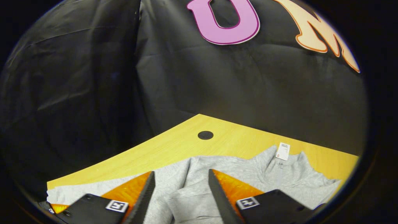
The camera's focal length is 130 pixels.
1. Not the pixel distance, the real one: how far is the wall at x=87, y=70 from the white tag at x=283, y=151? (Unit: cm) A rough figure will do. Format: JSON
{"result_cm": 89}
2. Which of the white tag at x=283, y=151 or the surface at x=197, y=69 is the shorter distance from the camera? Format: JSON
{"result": "white tag at x=283, y=151"}
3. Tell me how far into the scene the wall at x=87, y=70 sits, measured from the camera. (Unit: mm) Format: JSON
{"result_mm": 399}
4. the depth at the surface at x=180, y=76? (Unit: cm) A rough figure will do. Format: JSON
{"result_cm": 55}
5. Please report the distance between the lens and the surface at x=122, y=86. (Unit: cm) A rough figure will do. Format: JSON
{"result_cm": 60}
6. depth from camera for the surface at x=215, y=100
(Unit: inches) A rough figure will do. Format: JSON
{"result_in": 19}
